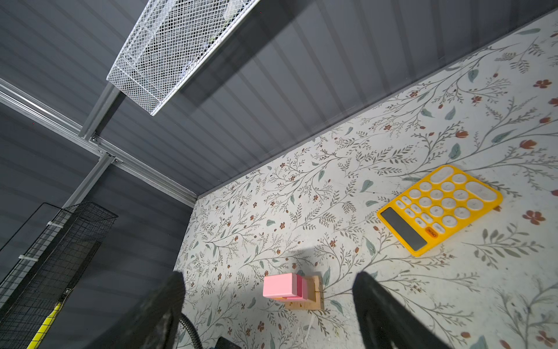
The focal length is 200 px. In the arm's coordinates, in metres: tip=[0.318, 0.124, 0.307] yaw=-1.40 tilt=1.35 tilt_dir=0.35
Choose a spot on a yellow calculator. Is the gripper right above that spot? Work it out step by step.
Yellow calculator: pixel (448, 199)
Going straight down, the gripper lands at: (409, 348)
Gap right in the image ~ 0.133 m
Gap up in the image ~ 0.150 m
Image right, in the arm's axes = (cos(yaw), sin(yaw)) = (cos(-1.40), sin(-1.40)) = (0.170, -0.985)
Image up, in the arm's axes = (-sin(yaw), cos(yaw)) = (0.985, 0.170)
Move = gap right * image right + gap up * image up = 0.133 * (0.170, -0.985) + 0.150 * (0.985, 0.170) = (0.170, -0.106) m
New position = tip + move = (0.318, 0.124) + (0.170, -0.106) = (0.488, 0.018) m
Length of the move = sqrt(0.170**2 + (-0.106)**2) = 0.200 m
Lined up (within 0.02 m)? 0.200 >= 0.02, so no
